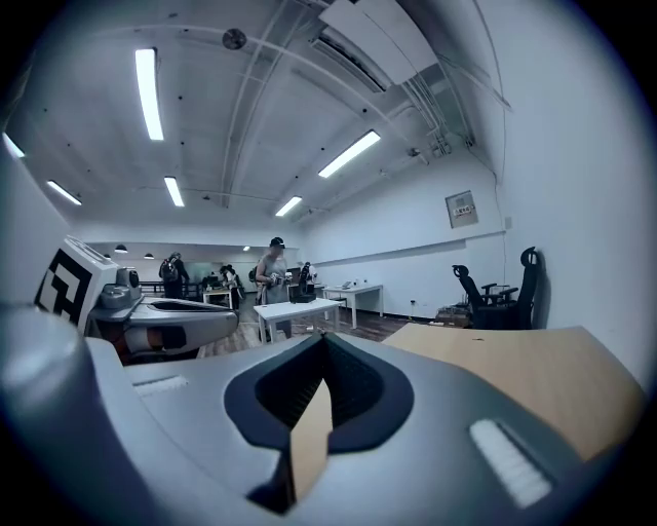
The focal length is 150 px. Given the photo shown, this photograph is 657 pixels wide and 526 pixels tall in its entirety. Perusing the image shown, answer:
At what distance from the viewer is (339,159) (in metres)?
2.068

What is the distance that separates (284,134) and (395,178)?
2221 mm

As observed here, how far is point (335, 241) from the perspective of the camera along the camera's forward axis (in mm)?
4325

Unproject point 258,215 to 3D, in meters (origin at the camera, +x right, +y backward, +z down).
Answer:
(-2.170, -4.748, -1.393)

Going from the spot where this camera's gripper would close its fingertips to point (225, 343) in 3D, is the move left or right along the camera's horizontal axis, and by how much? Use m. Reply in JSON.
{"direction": "left", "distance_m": 1.578}

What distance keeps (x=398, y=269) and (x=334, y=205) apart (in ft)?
8.228

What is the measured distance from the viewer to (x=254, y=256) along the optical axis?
17.731 feet

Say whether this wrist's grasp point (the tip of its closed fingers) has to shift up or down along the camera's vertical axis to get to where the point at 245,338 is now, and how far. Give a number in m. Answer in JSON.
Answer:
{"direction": "down", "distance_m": 1.300}

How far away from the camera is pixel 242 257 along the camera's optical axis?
519.6cm

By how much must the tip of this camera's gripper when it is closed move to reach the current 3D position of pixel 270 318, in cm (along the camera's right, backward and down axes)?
(-45.7, -113.2, 46.5)

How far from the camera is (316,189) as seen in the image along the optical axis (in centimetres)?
364.6

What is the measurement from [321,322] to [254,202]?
3877 millimetres

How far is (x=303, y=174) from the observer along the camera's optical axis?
3.193m

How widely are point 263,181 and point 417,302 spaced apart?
4.216m

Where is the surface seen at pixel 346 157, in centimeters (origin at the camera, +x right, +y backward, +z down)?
(31.1, -202.8, -145.8)

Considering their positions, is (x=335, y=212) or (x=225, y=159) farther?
(x=335, y=212)

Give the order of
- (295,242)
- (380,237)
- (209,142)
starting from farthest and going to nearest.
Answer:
(295,242) > (380,237) > (209,142)

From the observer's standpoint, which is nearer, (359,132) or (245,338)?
(359,132)

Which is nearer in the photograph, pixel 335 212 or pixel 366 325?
pixel 366 325

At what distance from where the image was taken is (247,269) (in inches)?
207.87

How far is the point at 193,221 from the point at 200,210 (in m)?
0.396

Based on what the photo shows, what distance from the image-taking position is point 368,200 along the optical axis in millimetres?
3369

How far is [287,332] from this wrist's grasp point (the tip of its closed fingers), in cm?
213.3

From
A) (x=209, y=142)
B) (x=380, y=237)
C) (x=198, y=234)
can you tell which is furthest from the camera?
(x=198, y=234)

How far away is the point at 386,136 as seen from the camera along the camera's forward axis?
1.980 meters

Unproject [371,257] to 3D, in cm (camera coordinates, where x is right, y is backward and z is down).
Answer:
(104.3, -345.1, -1.8)

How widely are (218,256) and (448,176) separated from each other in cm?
644.0
